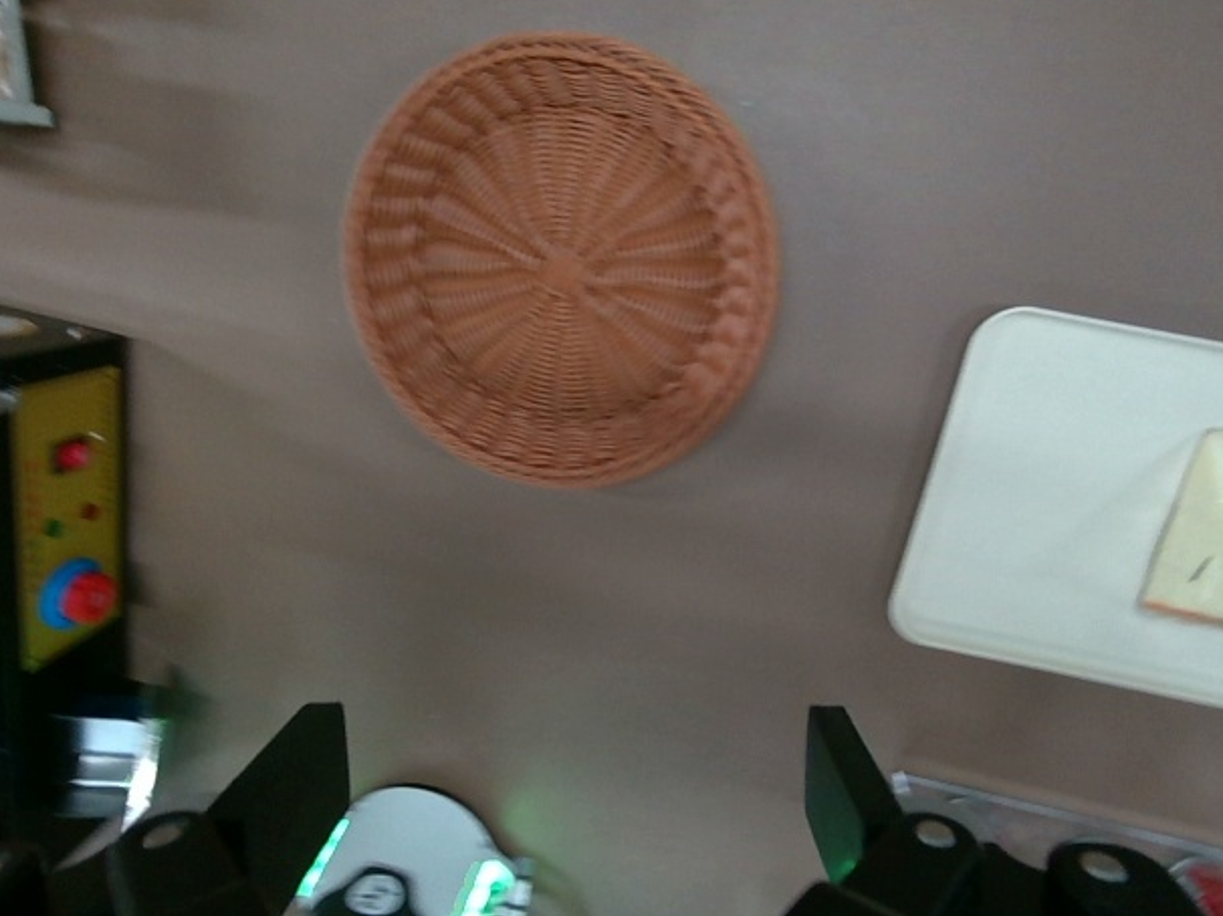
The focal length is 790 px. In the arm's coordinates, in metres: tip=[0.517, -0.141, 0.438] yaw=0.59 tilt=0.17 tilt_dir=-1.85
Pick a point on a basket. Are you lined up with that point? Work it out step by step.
Basket: pixel (562, 285)
Spot straight below the gripper: (696, 384)
Gap right in the image ≈ -0.097 m
Gap up in the image ≈ 0.066 m
Image right, in the arm's axes = (cos(yaw), sin(yaw)) = (cos(0.59), sin(0.59)) = (0.831, 0.556)
Image up, in the arm's axes = (-sin(yaw), cos(yaw)) = (-0.556, 0.831)
Move = gap right * image right + gap up * image up = -0.097 * (0.831, 0.556) + 0.066 * (-0.556, 0.831) = (-0.117, 0.001) m
Goal = tip + move = (0.517, -0.141) + (-0.117, 0.001) = (0.400, -0.140) m
Distance to move = sqrt((-0.117)^2 + 0.001^2) = 0.117 m
Lined up (within 0.02 m)? 0.117 >= 0.02, so no
